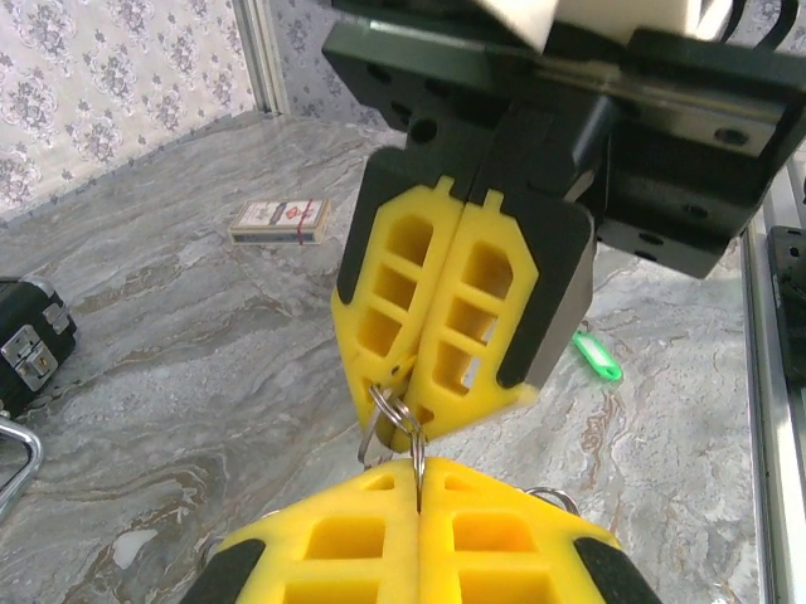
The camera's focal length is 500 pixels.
Prompt: Does dragging the shiny metal handle leftward take it away from the middle of the image?
(A) yes (B) no
Response: A

Prompt: Seen from the camera, to align the gripper with the shiny metal handle, should I move the shiny metal handle left or right?
(A) right (B) left
Response: A

Prompt: If the black case at pixel (38,327) slid sideways at a constant speed, which way, right or left, would get it out of the photo later?
(A) left (B) right
Response: B

